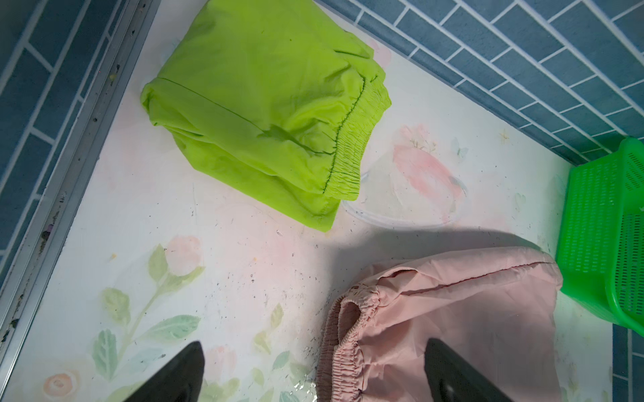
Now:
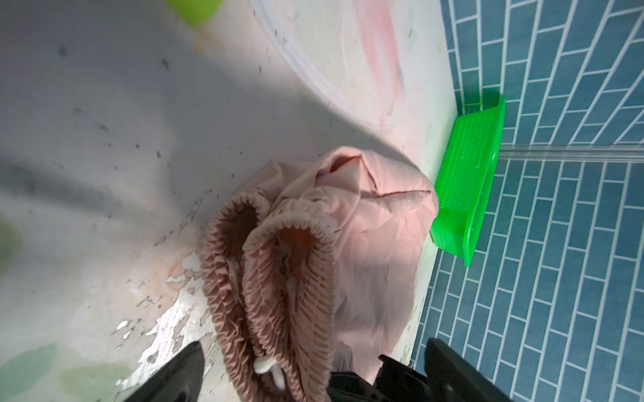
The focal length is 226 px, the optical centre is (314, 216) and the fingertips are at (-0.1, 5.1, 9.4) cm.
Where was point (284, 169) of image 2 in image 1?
[375, 267]
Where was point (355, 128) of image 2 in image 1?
[419, 233]
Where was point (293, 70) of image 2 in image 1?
[368, 223]
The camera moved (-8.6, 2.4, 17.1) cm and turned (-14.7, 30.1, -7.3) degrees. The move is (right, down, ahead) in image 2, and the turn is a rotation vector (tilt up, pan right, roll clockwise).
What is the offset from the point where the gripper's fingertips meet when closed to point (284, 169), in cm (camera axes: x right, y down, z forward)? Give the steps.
Match in image 1: (375, 267)
Lens distortion: small, but non-square pixels can throw off triangulation
Depth by eye ≈ 18.3 cm
Right of the camera ≈ -2.4 cm
Down from the camera ≈ -3.6 cm
From the fingertips = (right, down, depth) - fingertips = (-2.4, -3.6, 18.3) - (-0.1, 5.1, 9.4) = (-2.3, -8.7, 8.9) cm
If I closed now, would that point be between the fingertips? no
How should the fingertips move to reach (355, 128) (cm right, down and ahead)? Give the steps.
Match in image 1: (419, 233)
Lens distortion: small
Without the rotation = (419, 233) rotated by (14.7, -30.1, 7.3) degrees = (294, 179)
Disparity in x = 294 - 355 = -61 px
Pixels from centre = 294 - 314 = -20 px
Depth = (focal length * move right - pixels from centre * move ahead) / disparity = (226 * (-8.6) - (-20) * 17.1) / (-61) = (-1943.6 - (-342)) / (-61) = -1601.6 / (-61) = 26.3 cm
Right of the camera ≈ 4.8 cm
Down from the camera ≈ -9.6 cm
From the fingertips = (right, down, depth) - fingertips = (4.8, -9.6, 26.3) - (-0.1, 5.1, 9.4) = (4.9, -14.7, 16.9) cm
If I closed now, would that point be between the fingertips? no
